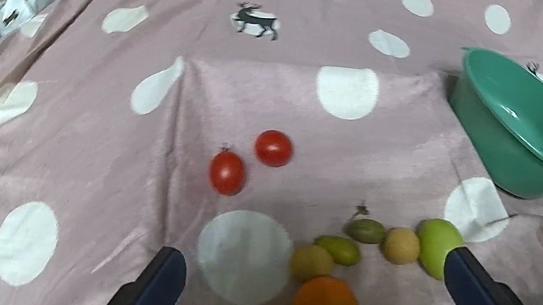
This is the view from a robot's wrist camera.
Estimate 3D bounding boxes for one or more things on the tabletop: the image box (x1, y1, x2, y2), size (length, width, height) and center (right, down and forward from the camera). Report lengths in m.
- small brown fruit: [383, 228, 421, 265], [0.026, 0.022, 0.020], [0.092, 0.070, 0.204] m
- red cherry tomato: [209, 149, 245, 196], [0.025, 0.023, 0.023], [-0.033, 0.017, 0.226] m
- red cherry tomato: [255, 130, 293, 167], [0.028, 0.020, 0.019], [0.001, -0.001, 0.248] m

